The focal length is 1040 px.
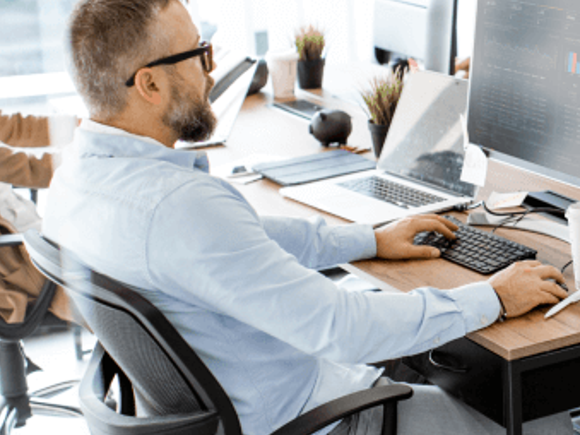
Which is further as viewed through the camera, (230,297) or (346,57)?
(346,57)

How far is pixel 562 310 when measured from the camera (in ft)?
5.17

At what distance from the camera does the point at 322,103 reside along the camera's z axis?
3.34 metres

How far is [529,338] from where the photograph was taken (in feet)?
4.88

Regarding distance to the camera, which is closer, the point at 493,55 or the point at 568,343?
the point at 568,343

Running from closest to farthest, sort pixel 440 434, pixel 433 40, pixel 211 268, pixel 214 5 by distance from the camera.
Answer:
pixel 211 268 → pixel 440 434 → pixel 433 40 → pixel 214 5

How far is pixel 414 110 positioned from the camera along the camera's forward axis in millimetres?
2304

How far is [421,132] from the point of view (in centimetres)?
229

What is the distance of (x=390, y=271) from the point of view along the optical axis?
1840 mm

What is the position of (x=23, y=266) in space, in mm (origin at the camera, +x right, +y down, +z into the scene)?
(-632, 116, 2549)

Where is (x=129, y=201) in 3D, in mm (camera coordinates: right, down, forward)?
(-217, -22, 1438)

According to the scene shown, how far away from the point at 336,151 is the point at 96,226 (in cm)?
132

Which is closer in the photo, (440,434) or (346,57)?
(440,434)

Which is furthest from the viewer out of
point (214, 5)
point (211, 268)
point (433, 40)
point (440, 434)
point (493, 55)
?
point (214, 5)

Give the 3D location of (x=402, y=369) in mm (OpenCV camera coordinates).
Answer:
(216, 289, 1968)

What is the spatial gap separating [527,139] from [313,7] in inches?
80.0

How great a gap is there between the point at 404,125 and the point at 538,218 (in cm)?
44

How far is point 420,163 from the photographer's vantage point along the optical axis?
2299 millimetres

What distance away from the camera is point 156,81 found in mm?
1545

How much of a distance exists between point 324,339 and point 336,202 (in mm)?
822

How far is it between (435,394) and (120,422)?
1.78 feet

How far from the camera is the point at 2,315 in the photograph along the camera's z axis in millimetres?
2556

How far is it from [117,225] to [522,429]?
733 millimetres
